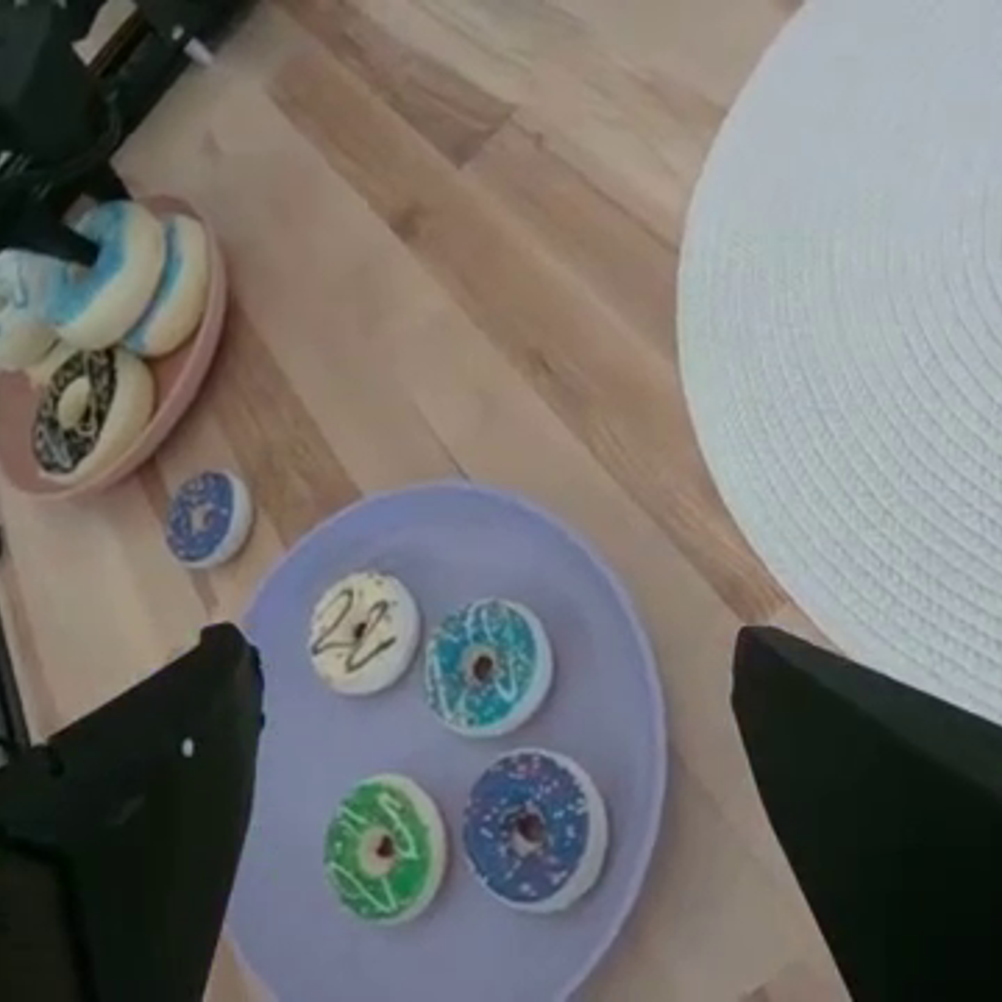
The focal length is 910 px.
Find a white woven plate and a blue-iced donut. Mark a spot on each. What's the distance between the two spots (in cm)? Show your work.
White woven plate: at (989, 279), depth ≈ 28.2 cm
Blue-iced donut: at (538, 816), depth ≈ 29.3 cm
Offset in the image plane ≈ 22.1 cm
Depth offset = 29.3 - 28.2 = 1.1 cm
Total distance = √(offset in the image plane² + depth offset²) = √(22.1² + 1.1²) = 22.1 cm
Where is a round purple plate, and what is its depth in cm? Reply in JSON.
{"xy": [457, 538], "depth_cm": 35.3}
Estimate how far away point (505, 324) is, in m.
0.388
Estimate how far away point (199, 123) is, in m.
0.588
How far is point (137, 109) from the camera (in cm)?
62.7
